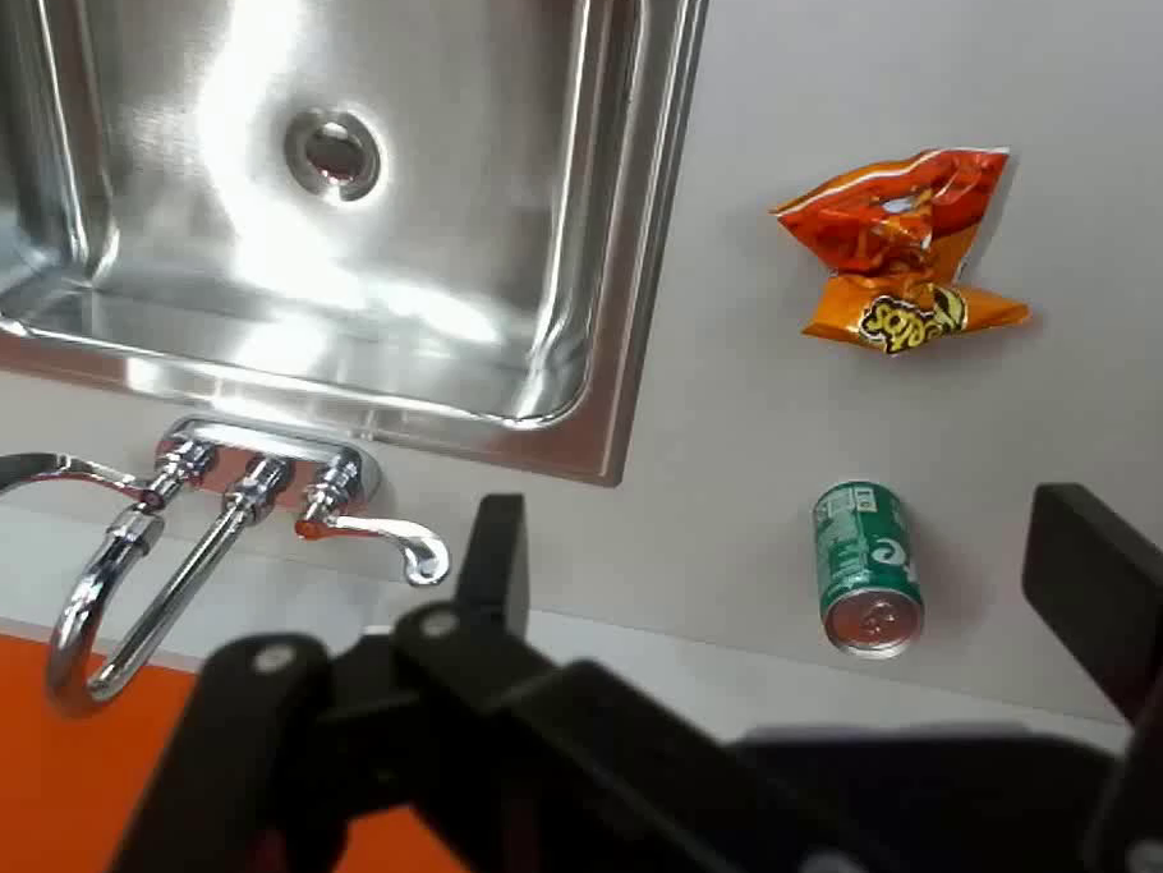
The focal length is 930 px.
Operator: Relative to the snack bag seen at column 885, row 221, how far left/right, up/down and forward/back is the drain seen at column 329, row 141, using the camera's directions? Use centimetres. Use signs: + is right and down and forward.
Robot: [-32.4, -9.4, +18.3]
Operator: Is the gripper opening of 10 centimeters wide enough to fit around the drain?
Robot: yes
